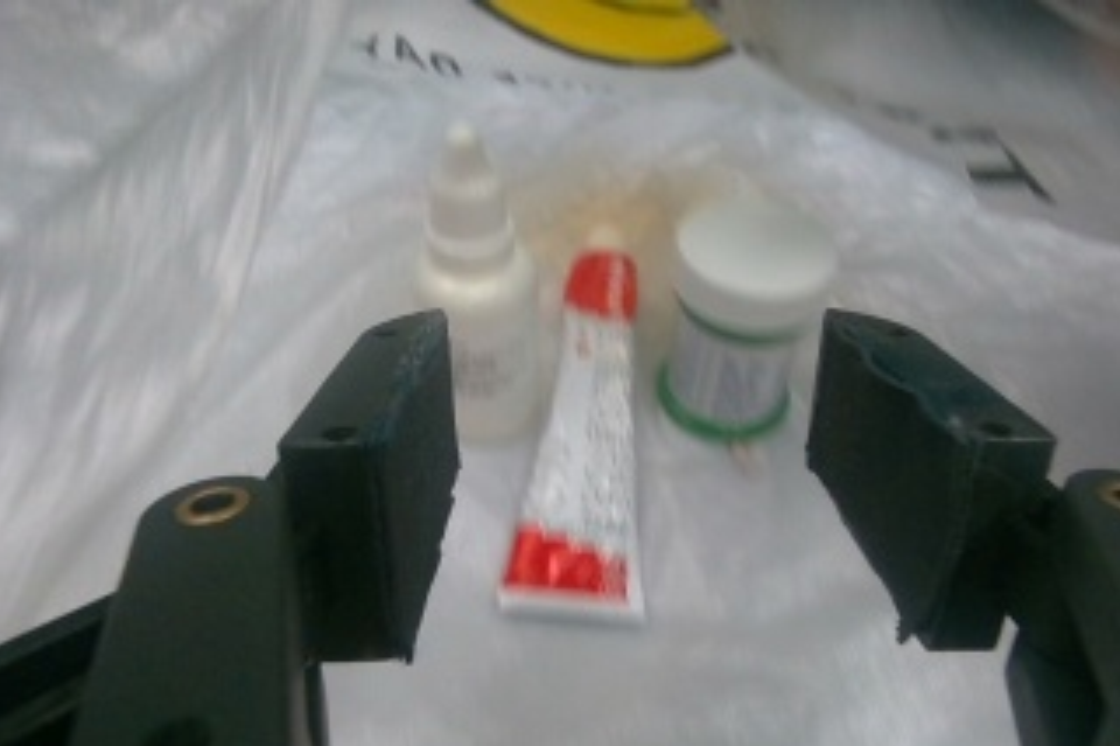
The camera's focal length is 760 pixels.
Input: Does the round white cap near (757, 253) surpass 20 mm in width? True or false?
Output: true
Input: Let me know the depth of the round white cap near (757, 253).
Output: 187 mm.
